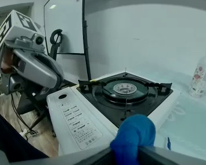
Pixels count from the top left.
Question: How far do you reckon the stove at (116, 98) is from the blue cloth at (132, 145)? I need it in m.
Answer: about 0.128 m

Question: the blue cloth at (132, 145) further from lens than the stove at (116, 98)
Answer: no

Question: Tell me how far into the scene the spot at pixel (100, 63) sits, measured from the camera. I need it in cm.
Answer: about 126.7 cm

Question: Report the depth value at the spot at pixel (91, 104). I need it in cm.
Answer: about 19.5 cm

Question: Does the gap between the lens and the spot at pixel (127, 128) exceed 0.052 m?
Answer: yes

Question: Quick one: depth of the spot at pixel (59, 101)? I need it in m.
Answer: about 0.222 m

